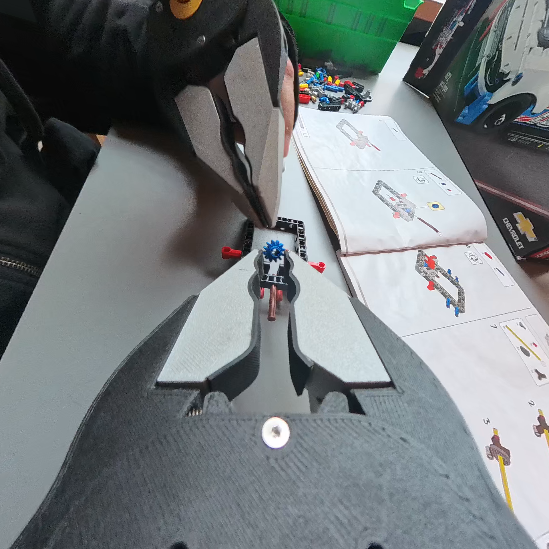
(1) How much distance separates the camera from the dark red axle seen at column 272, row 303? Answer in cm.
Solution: Estimated at 16.1 centimeters.
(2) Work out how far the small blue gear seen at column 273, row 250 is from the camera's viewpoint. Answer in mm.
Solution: That's 153 millimeters.
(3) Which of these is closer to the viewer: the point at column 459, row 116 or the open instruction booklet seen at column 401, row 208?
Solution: The open instruction booklet seen at column 401, row 208 is nearer the lens.
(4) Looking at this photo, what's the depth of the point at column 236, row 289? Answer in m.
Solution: The depth is 0.099 meters.
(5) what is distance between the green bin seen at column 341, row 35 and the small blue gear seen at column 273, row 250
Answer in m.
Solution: About 0.494 meters.
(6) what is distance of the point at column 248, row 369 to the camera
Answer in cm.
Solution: About 7.1 centimeters from the camera.
